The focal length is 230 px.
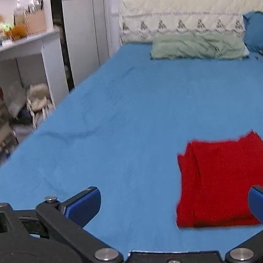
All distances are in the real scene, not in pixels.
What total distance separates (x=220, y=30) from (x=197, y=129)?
50.66 inches

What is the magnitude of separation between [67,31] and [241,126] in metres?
1.179

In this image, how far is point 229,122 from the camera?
2.244 feet

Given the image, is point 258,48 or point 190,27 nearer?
point 258,48

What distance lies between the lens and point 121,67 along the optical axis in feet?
4.228

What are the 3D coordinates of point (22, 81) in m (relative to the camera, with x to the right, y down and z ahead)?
(-0.688, -0.304, 1.275)

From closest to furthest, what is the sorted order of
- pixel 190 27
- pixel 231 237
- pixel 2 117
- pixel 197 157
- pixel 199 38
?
pixel 231 237 → pixel 197 157 → pixel 2 117 → pixel 199 38 → pixel 190 27

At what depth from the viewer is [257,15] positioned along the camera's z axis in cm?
137.9

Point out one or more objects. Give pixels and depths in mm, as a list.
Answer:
- red garment (226,181): 448 mm
- blue bed sheet (146,114): 789 mm
- green pillow (198,46): 1344 mm

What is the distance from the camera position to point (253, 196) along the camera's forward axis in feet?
0.371

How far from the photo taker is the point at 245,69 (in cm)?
113.4

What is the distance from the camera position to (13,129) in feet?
4.038

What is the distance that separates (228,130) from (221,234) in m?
0.367

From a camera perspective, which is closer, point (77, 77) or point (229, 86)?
point (229, 86)

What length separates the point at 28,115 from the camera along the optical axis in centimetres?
120.6

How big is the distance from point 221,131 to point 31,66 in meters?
1.085

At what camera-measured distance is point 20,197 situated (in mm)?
501

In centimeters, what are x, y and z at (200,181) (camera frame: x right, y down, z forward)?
(14.9, 11.2, 47.7)
